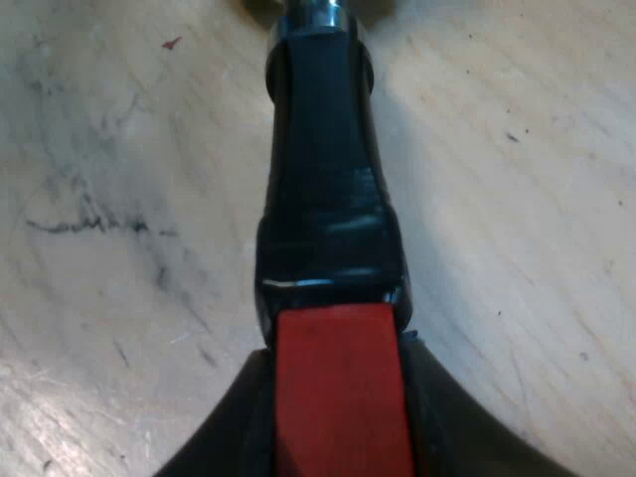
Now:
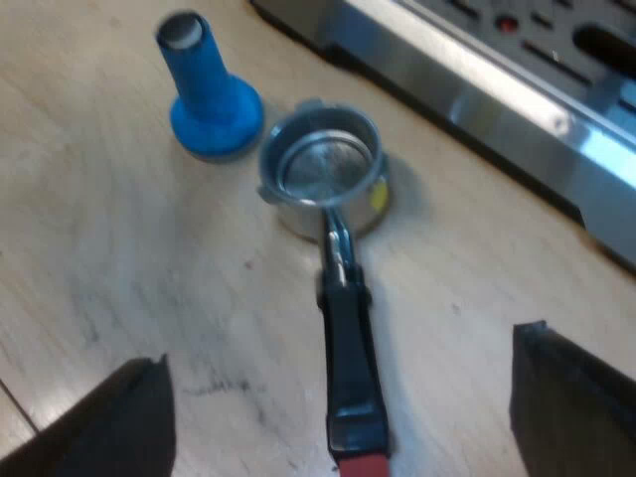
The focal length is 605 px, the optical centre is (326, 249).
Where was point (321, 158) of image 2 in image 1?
out of view
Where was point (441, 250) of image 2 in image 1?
[491, 50]
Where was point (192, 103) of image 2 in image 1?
out of view
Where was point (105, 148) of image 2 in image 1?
out of view
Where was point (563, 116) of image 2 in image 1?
out of view
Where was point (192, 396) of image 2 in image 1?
[42, 232]
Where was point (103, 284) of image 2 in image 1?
out of view
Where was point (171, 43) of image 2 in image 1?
out of view
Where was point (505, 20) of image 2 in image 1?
out of view
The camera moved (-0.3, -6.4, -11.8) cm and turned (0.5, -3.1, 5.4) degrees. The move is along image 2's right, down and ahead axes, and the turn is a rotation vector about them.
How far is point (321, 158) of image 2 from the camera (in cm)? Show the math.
Same point in image 1: out of view, so can't triangulate
Depth: about 30.6 cm
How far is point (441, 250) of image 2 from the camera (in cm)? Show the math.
Same point in image 1: (491, 50)
Lens distortion: small
Without the rotation = (491, 50) rotated by (-0.5, 3.1, -5.4) degrees = (507, 36)
Parallax in y = 36 - 250 = -214 px
Pixels from centre = 36 - 249 = -213 px
Depth = (focal length * move down - pixels from centre * move ahead) / parallax = (605 * (-6.4) - (-213) * (-11.8)) / (-214) = (-3872 - 2513.4) / (-214) = -6385.4 / (-214) = 29.8 cm
